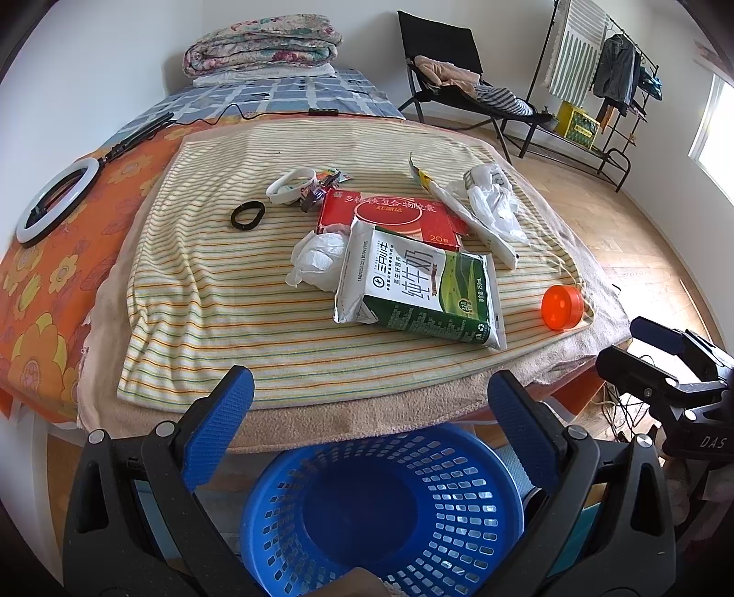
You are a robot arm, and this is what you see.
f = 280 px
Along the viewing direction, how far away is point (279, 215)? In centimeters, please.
about 28.4 cm
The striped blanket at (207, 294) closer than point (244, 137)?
yes
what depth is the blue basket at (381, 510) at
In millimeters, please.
about 348 mm
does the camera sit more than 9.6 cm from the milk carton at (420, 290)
yes
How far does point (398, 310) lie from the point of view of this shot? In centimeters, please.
about 20.2 cm
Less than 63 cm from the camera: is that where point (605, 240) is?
no
